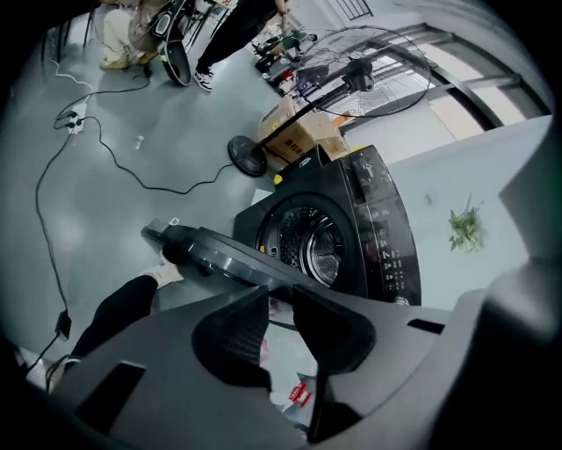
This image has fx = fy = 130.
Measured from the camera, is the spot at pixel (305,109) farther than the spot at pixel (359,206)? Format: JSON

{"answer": true}

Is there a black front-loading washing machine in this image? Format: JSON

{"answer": true}

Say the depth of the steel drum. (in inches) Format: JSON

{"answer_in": 34.8}

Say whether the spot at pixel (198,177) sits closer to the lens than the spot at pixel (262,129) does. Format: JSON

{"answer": true}

